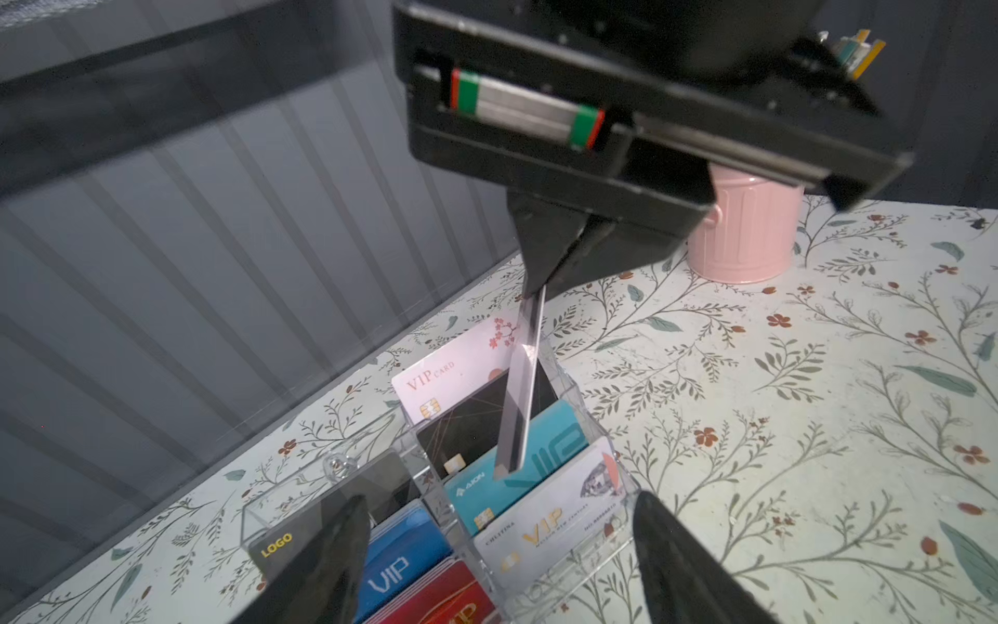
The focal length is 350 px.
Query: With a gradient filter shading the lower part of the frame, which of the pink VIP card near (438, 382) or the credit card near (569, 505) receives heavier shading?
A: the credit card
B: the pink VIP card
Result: A: the credit card
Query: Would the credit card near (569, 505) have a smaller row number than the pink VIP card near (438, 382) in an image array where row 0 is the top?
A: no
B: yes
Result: A: no
